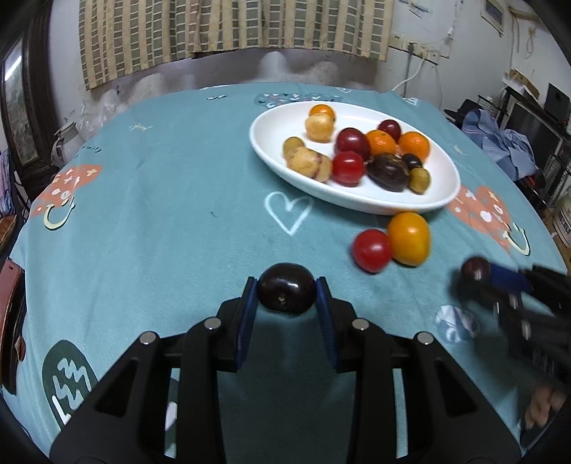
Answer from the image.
- Distance between the spot at pixel (424, 299) and the spot at pixel (175, 356) please
1: 16 cm
2: 10 cm
- 1
- What is the depth value of the spot at pixel (154, 250)?
1: 3 cm
2: 15 cm
3: 2 cm
4: 7 cm
- 2
- Is the spot at pixel (121, 237) further away from the camera than the spot at pixel (175, 356)?
1: Yes
2: No
- 1
- What's the distance from my viewpoint to the spot at pixel (451, 153)?
1: 17 cm
2: 29 cm
- 2
- how far away is the spot at pixel (338, 256) from the camera in this shot
1: 23 cm
2: 16 cm
3: 53 cm
4: 35 cm
- 2
- How far apart, point to point, are the spot at pixel (338, 256) and the spot at pixel (121, 237)?
1: 9 cm
2: 18 cm
- 2
- Tell me how far into the scene the spot at pixel (424, 299) sits, measured from the camera.
1: 26 cm
2: 13 cm
- 2
